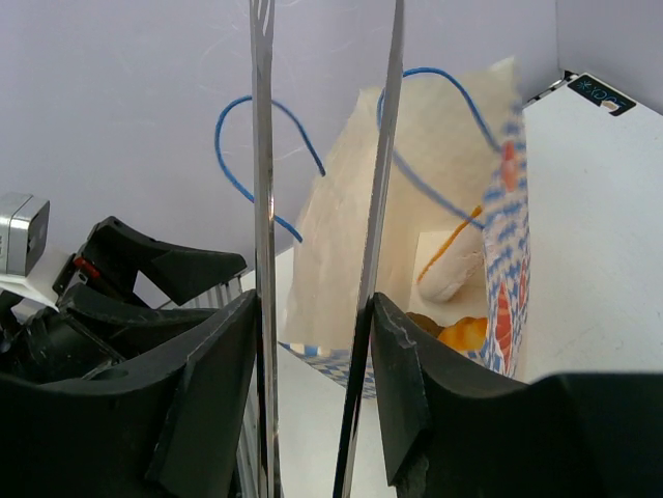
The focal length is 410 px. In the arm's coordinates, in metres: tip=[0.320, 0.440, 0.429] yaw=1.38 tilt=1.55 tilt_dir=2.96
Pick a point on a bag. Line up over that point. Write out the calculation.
Bag: pixel (440, 140)
Going straight down, the gripper lands at: (478, 478)
Error right in the image ≈ 0.053 m, ignoring height (the point only appears left of the landing spot because of the viewpoint)
Error up in the image ≈ 0.290 m
Image right, in the arm's axes = (cos(yaw), sin(yaw)) = (cos(1.38), sin(1.38)) = (0.190, 0.982)
Image up, in the arm's axes = (-sin(yaw), cos(yaw)) = (-0.982, 0.190)
Move = error right × image right + error up × image up = 0.053 × (0.190, 0.982) + 0.290 × (-0.982, 0.190) = (-0.275, 0.107) m
New position = tip + move = (0.320, 0.440) + (-0.275, 0.107) = (0.045, 0.547) m
Length of the move = √((-0.275)² + 0.107²) = 0.295 m
Already lined up (within 0.02 m)? 0.295 ≥ 0.02, so no
